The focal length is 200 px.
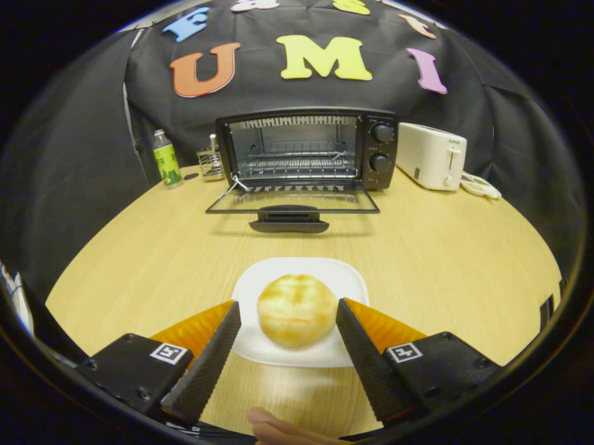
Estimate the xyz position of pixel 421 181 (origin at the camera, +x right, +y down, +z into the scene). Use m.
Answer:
(0.296, -0.115, 0.410)

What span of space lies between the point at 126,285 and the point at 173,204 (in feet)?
0.876

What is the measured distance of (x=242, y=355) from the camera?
0.136 metres

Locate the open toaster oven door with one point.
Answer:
(294, 203)

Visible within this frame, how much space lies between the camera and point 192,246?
274mm

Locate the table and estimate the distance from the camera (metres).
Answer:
(135,247), 0.279 metres

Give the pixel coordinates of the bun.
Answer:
[297,311]

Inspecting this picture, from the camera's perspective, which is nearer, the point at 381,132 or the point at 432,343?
the point at 432,343

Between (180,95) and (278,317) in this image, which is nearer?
(278,317)

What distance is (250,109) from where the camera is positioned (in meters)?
0.613

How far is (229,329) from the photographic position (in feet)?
0.350

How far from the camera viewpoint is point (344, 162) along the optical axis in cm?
43.1

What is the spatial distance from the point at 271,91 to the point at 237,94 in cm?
12.7

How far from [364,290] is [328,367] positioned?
97mm

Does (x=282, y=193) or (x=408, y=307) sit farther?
(x=282, y=193)

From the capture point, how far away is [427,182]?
397 millimetres

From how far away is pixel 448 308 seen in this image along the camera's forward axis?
15.8 centimetres

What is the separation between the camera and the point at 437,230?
0.276 metres

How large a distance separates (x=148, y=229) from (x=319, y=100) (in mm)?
695

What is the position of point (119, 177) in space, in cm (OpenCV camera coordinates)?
(-75.0, -23.4, 59.4)
